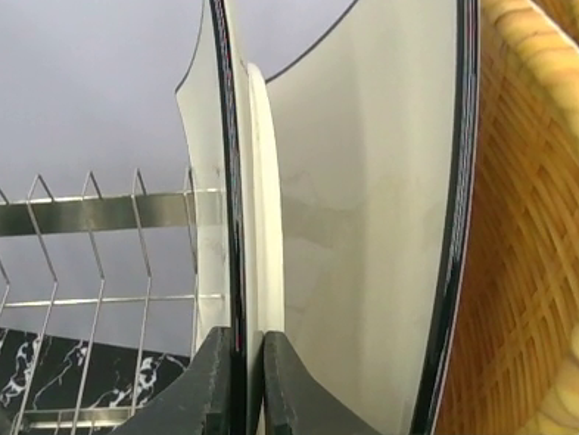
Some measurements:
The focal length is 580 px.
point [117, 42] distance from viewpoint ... 42 cm
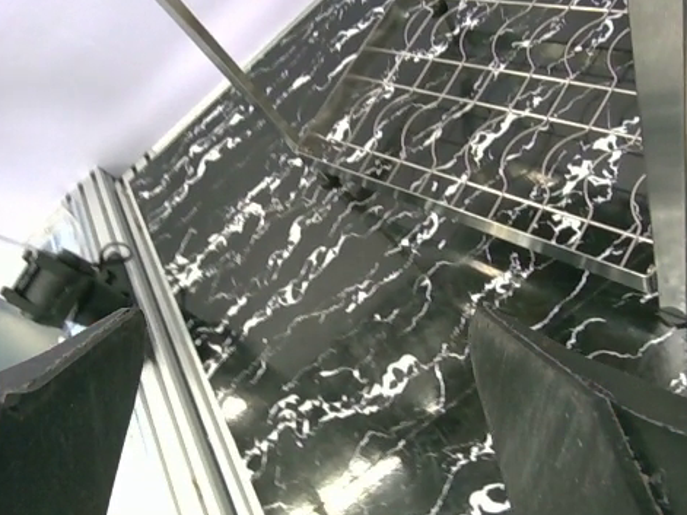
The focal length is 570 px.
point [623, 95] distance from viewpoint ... 54 cm
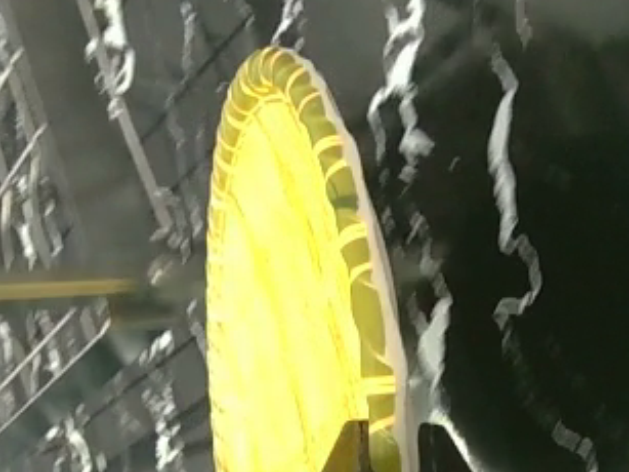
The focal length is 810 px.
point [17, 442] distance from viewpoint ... 39 cm
